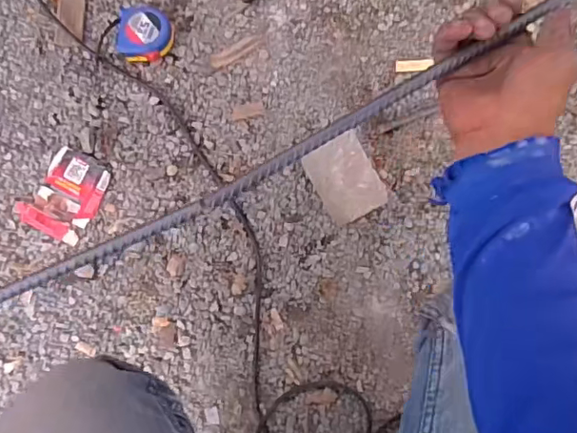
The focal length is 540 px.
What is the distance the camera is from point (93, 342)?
696 millimetres

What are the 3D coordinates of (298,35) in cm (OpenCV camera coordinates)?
(1.3, -24.6, 72.4)

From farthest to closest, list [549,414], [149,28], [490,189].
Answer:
[149,28]
[490,189]
[549,414]

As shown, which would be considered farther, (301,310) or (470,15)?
(301,310)

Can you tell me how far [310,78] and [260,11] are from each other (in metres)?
0.114

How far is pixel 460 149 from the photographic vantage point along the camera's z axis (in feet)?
1.208

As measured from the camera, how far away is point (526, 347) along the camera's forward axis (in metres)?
0.313

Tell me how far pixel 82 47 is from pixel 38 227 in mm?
249

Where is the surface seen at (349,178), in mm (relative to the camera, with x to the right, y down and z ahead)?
(71, -44, 626)

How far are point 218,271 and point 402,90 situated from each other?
1.353 ft

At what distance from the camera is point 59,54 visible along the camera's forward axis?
72.2 centimetres

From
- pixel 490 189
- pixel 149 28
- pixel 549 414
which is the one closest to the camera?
pixel 549 414

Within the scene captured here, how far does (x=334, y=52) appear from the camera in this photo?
2.386ft

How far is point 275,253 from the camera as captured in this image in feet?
2.324

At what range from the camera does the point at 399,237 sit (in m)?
0.702

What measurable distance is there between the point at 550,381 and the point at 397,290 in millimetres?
403

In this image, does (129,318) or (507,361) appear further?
(129,318)

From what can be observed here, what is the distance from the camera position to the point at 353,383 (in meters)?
0.692

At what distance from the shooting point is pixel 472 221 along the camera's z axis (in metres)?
0.344

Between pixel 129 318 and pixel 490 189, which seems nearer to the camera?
pixel 490 189

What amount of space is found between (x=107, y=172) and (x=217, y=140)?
151 mm

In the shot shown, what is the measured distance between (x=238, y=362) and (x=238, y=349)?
0.017 meters

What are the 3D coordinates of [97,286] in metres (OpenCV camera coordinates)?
(-0.249, 0.090, 0.706)
